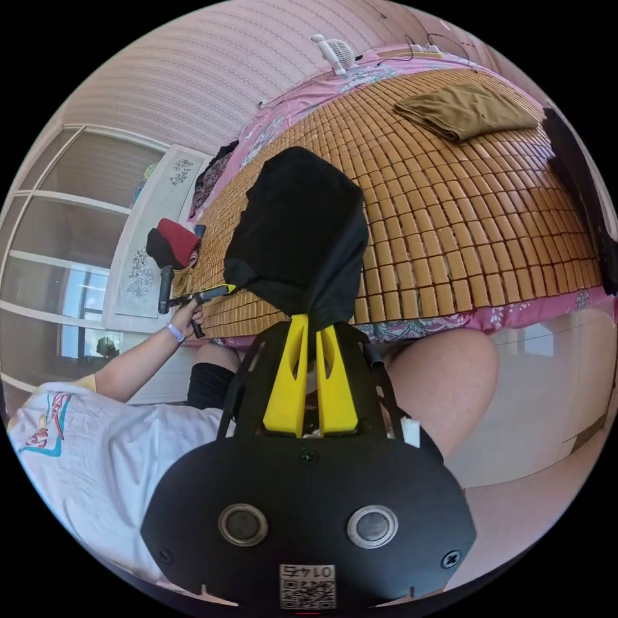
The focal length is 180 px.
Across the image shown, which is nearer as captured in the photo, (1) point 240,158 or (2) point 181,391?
(1) point 240,158

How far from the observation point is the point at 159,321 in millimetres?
1094

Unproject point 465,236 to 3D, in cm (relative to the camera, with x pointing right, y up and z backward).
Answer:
(21.2, 10.7, -17.9)

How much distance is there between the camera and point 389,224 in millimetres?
250

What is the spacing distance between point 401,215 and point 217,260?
0.64 meters

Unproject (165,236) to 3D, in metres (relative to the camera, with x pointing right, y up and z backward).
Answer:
(-0.815, 0.435, -0.757)

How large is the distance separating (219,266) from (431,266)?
65.9 cm

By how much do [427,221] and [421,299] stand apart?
12.0cm

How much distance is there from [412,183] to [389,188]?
0.04 metres

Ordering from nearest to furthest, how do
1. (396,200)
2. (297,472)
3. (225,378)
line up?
(297,472) → (396,200) → (225,378)

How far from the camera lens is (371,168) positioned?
27.4 cm

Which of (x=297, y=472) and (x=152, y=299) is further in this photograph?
(x=152, y=299)

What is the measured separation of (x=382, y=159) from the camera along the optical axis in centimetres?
26.1

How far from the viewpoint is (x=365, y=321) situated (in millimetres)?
263

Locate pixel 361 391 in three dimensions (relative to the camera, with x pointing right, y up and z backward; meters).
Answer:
(0.021, -0.032, -0.069)

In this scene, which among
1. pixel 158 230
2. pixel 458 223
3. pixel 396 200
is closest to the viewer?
pixel 458 223

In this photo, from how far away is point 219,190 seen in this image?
89.8 centimetres

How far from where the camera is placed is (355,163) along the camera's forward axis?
299 millimetres

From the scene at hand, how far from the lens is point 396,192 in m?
0.24

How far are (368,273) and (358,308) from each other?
2.16 inches

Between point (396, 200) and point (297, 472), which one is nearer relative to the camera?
point (297, 472)

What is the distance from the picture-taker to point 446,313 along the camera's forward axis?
0.19 m

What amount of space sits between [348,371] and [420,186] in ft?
1.04
